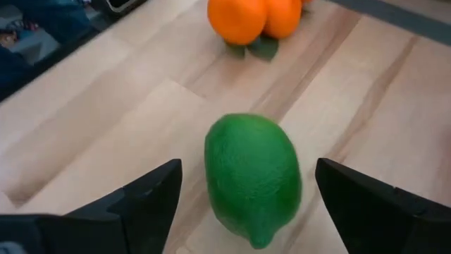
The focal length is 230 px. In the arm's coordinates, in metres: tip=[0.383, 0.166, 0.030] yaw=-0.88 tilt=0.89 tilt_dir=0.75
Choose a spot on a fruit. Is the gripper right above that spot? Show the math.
Fruit: at (254, 184)
Spot straight below the gripper: (248, 167)
Gap right in the image ≈ 0.002 m
Gap up in the image ≈ -0.010 m
Image right, in the arm's axes = (cos(yaw), sin(yaw)) = (cos(-0.88), sin(-0.88)) = (0.637, -0.771)
Image up, in the arm's axes = (-sin(yaw), cos(yaw)) = (0.771, 0.637)
Move = gap right * image right + gap up * image up = 0.002 * (0.637, -0.771) + (-0.010) * (0.771, 0.637) = (-0.006, -0.008) m
Target = tip + move = (0.383, 0.166) + (-0.006, -0.008) = (0.377, 0.158) m
Length of the move = sqrt((-0.006)^2 + (-0.008)^2) = 0.010 m
Lined up (within 0.02 m)? 0.010 < 0.02, so yes
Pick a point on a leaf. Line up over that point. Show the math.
Leaf: at (263, 48)
Spot straight below the gripper: (248, 167)
Gap right in the image ≈ 0.019 m
Gap up in the image ≈ 0.115 m
Image right, in the arm's axes = (cos(yaw), sin(yaw)) = (cos(-0.88), sin(-0.88)) = (0.637, -0.771)
Image up, in the arm's axes = (-sin(yaw), cos(yaw)) = (0.771, 0.637)
Move = gap right * image right + gap up * image up = 0.019 * (0.637, -0.771) + 0.115 * (0.771, 0.637) = (0.101, 0.059) m
Target = tip + move = (0.383, 0.166) + (0.101, 0.059) = (0.484, 0.225) m
Length of the move = sqrt(0.101^2 + 0.059^2) = 0.117 m
Lined up already (within 0.02 m)? 0.117 >= 0.02, so no
